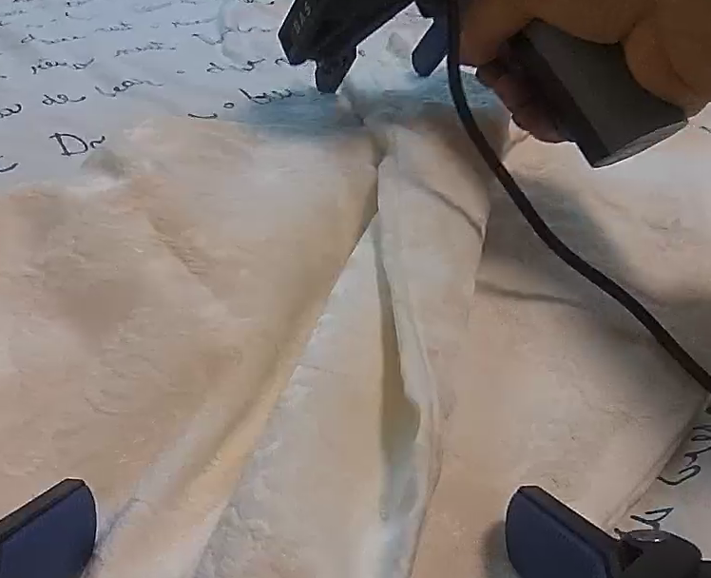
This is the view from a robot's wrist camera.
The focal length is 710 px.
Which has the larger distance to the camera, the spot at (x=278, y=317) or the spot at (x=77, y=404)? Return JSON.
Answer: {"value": "spot at (x=278, y=317)"}
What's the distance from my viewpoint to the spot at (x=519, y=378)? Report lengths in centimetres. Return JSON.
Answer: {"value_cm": 19.0}
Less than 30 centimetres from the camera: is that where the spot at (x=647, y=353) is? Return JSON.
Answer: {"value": true}
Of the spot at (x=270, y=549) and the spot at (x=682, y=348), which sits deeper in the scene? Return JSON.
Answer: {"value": "spot at (x=682, y=348)"}
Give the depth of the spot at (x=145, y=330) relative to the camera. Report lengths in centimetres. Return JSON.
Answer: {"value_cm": 18.4}
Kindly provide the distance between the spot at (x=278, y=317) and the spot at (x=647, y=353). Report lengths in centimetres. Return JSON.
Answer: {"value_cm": 11.3}
